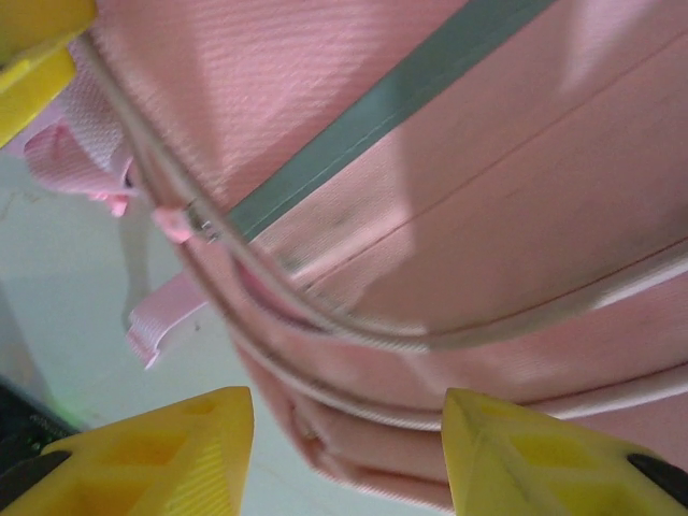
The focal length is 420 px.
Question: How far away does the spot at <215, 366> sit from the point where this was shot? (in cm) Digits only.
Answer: 24.0

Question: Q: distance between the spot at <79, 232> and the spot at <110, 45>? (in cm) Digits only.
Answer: 21.2

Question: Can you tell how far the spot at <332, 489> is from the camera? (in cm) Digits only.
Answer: 22.1

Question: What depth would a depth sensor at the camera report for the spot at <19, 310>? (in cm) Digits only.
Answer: 30.7

